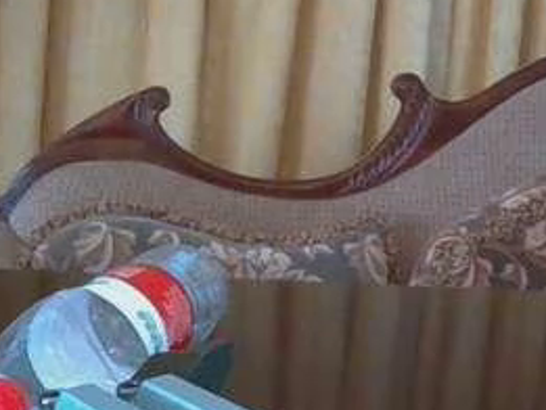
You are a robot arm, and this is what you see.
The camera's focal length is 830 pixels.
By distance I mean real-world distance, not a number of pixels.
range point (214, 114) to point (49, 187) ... 0.70 m
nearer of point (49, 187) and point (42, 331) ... point (42, 331)
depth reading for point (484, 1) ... 2.37 m
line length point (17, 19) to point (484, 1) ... 1.30 m
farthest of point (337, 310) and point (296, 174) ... point (296, 174)
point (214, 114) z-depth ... 2.37 m
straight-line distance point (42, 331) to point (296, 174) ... 2.01 m
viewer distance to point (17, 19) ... 2.26 m
